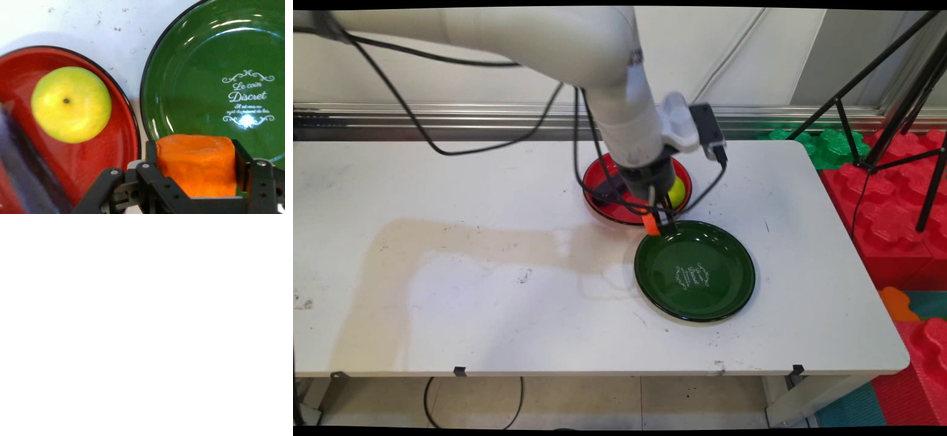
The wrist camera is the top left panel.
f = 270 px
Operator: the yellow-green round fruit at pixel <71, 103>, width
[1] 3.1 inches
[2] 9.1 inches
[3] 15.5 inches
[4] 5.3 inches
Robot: 1
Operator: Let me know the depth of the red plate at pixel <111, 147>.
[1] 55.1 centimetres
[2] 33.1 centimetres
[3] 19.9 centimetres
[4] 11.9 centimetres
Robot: 2
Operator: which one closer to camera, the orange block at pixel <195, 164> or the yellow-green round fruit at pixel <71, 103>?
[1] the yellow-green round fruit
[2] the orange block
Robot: 2
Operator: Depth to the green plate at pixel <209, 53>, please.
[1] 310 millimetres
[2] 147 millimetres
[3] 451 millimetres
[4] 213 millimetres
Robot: 1
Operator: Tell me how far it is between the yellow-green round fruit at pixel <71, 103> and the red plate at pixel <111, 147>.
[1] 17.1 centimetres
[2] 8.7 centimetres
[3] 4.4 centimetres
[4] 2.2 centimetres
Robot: 2
